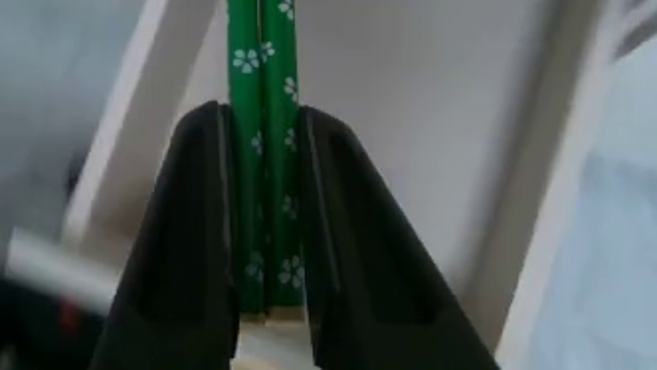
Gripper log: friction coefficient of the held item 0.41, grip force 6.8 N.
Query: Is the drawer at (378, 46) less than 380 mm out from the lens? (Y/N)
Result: N.
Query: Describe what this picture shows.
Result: A black gripper holds a pair of green, flower-patterned sticks that look like chopsticks above a blurry, pale tray or drawer.
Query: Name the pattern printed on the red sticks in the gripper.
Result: The sticks are green, with white flowers.
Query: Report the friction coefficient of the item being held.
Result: The held item's friction coefficient is 0.41.
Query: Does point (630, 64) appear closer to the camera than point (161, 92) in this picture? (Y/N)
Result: N.
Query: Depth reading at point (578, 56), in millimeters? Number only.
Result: 520
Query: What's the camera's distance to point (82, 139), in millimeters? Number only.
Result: 971
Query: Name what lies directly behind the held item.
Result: A pale, open tray or drawer
